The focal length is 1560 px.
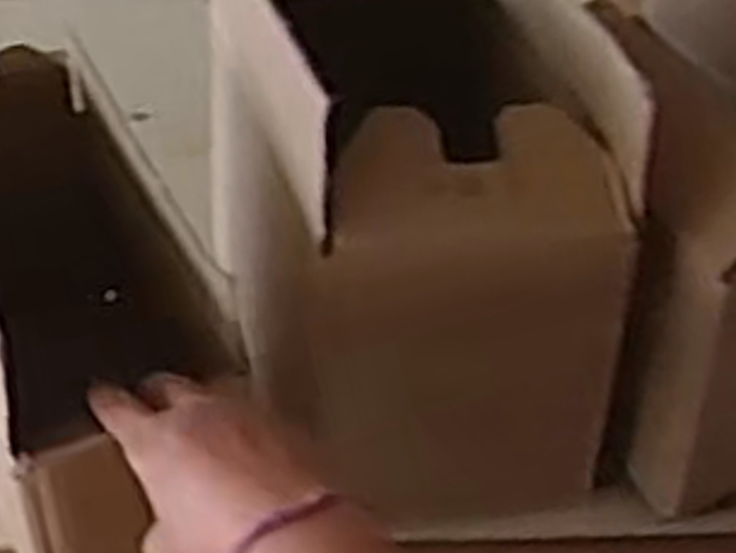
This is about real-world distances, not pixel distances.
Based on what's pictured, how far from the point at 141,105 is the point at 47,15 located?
0.468 ft

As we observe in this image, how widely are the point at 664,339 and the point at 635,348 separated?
1.7 centimetres

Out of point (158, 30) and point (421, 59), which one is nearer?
point (421, 59)

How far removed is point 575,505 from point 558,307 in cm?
11.4

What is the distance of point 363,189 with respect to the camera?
67.4 cm

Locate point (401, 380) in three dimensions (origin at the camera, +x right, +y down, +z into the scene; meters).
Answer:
(0.015, 0.046, 0.699)

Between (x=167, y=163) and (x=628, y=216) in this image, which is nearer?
(x=628, y=216)

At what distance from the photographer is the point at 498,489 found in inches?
28.22

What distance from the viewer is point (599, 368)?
687 mm

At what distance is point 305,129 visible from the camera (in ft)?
2.03

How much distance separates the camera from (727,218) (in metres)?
0.66

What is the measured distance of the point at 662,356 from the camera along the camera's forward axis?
69.7 centimetres

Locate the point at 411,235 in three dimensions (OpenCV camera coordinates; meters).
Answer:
(0.018, -0.018, 0.672)

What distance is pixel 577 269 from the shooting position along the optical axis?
2.131 feet

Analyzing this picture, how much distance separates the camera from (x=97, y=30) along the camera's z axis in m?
1.06

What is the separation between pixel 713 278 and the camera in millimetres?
659

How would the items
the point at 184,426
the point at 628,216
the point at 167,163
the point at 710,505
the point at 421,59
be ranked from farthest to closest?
the point at 167,163 → the point at 421,59 → the point at 710,505 → the point at 628,216 → the point at 184,426

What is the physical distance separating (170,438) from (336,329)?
15.6 centimetres

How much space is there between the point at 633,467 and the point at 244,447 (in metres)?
0.25

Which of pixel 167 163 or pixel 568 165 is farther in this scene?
pixel 167 163

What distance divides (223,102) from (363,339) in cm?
16.4

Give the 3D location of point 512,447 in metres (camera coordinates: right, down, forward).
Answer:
(0.063, 0.076, 0.702)

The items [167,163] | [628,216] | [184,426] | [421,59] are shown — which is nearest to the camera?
[184,426]
